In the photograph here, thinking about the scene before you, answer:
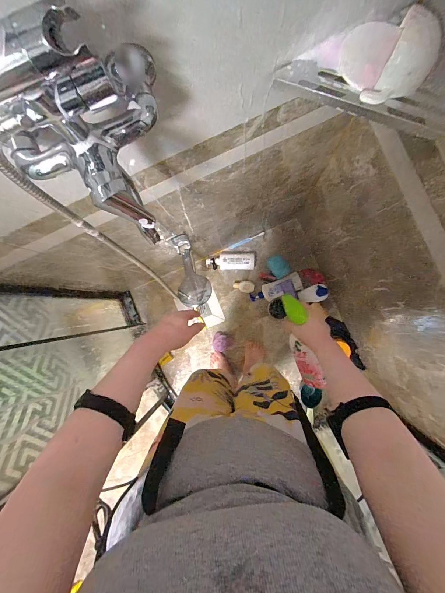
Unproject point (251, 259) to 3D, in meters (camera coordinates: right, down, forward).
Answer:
(0.142, -0.185, 1.357)

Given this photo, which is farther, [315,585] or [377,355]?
[377,355]

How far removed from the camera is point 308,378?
658 millimetres

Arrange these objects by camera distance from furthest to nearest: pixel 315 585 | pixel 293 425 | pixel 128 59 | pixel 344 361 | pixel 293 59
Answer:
pixel 344 361, pixel 293 425, pixel 293 59, pixel 128 59, pixel 315 585

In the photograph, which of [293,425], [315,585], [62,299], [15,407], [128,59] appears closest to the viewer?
[315,585]

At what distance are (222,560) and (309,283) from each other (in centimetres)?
121.5

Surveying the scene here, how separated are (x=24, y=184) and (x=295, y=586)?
1.519 feet

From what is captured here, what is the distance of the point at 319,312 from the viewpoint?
1.32 meters

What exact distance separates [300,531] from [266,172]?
725 mm

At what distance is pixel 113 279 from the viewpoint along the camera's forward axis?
128.8cm

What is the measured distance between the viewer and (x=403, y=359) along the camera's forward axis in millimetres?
921

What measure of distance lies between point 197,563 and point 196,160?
586 millimetres

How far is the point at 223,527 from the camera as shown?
24.0cm

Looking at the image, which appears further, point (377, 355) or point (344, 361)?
point (344, 361)

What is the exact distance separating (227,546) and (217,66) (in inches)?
20.50

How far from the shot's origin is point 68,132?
0.910 feet

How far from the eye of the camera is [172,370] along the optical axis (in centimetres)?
143.1

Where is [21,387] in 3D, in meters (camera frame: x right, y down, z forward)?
(-0.487, 0.221, 0.664)

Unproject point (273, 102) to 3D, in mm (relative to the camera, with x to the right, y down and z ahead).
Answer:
(88, -335, 472)

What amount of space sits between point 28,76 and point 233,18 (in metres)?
0.24

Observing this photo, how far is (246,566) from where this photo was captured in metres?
0.21

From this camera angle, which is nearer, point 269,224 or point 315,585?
point 315,585

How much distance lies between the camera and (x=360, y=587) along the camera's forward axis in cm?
19.3
